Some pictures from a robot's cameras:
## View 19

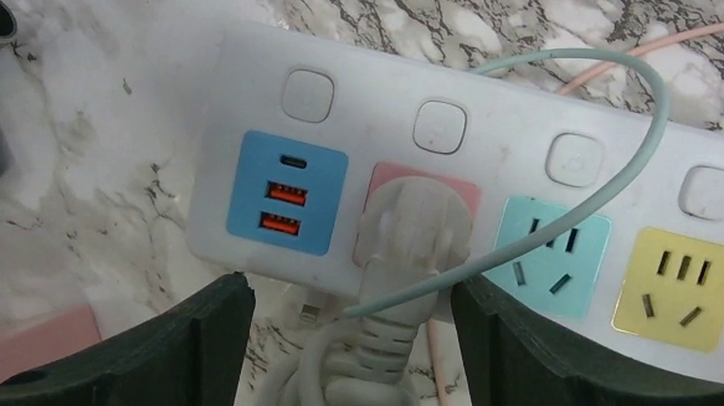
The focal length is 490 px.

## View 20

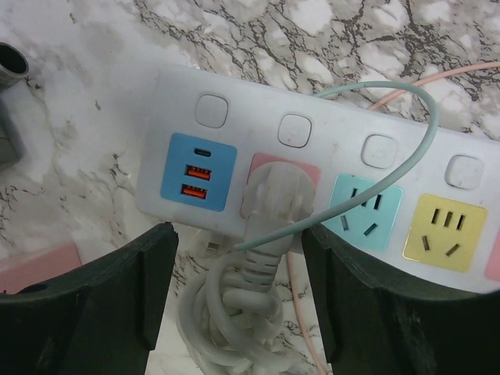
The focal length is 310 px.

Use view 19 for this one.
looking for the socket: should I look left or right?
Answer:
Right
